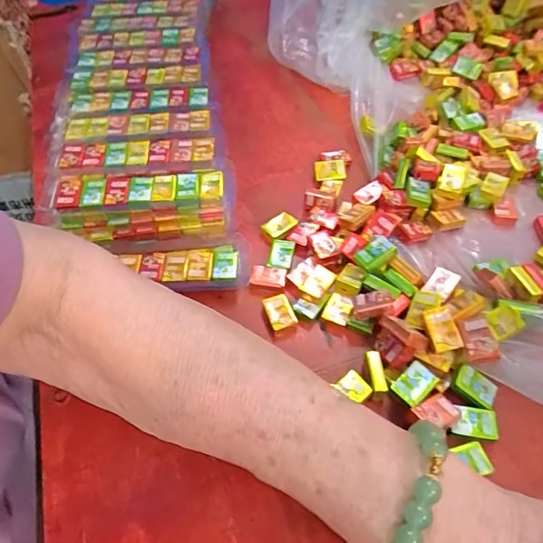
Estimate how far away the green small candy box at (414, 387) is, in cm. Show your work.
Edge pixels: (428, 368), (401, 399)
Physical span ≈ 2.4 cm
Span in the image = √((428 − 401)² + (399 − 368)²) = 41 px
Focal length ≈ 430 px
Depth = focal length × physical span ÷ span in the image = 430 × 2.4 ÷ 41 = 25.2 cm
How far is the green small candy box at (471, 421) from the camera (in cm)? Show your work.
Edge pixels: (450, 428), (498, 436)
Physical span ≈ 2.8 cm
Span in the image = √((498 − 450)² + (436 − 428)²) = 49 px
Depth = focal length × physical span ÷ span in the image = 430 × 2.8 ÷ 49 = 24.6 cm
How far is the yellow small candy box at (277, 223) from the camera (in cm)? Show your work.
Edge pixels: (266, 235), (293, 216)
Physical span ≈ 2.6 cm
Span in the image = √((293 − 266)² + (235 − 216)²) = 33 px
Depth = focal length × physical span ÷ span in the image = 430 × 2.6 ÷ 33 = 33.9 cm
